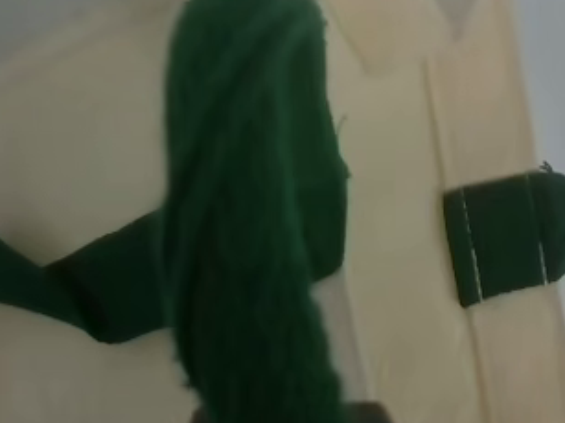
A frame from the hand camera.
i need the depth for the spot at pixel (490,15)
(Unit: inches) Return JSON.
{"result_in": 19.4}
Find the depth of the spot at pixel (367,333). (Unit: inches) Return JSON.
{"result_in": 17.8}
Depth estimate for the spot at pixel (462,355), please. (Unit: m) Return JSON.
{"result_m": 0.453}
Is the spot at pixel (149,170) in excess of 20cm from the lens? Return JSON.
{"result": true}
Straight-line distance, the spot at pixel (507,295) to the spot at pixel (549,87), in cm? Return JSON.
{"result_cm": 10.0}
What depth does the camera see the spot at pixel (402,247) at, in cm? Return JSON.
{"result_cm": 46.2}
